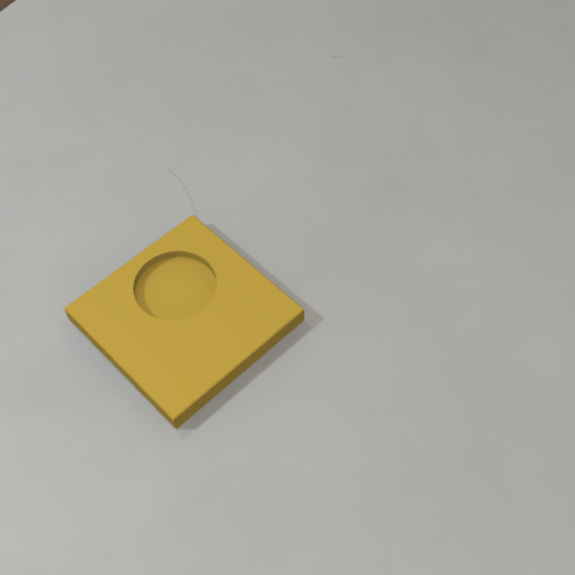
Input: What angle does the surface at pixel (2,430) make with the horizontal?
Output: 0°
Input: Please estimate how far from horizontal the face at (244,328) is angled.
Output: 0°
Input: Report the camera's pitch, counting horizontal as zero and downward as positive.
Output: 56°
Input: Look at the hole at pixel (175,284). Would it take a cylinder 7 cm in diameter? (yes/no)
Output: No
